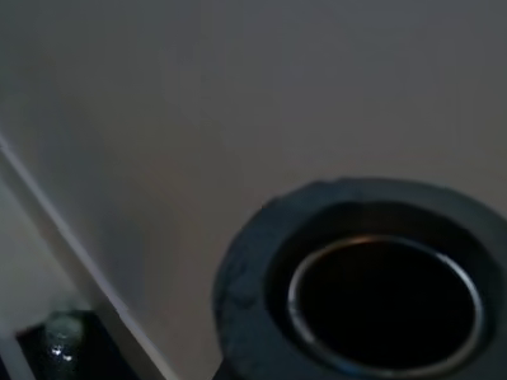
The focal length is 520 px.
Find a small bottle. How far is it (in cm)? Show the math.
Pixel: (62, 325)
Opposite edges: (44, 351), (78, 355)
Size in the image = sqrt((78 - 44)^2 + (355 - 351)^2) = 34 px
Actual size: about 5.4 cm
Depth = focal length * actual size / size in the image = 520 * 5.4 / 34 = 82.6 cm
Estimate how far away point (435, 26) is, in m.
0.376
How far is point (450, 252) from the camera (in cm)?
7.0
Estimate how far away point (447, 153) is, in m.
0.394
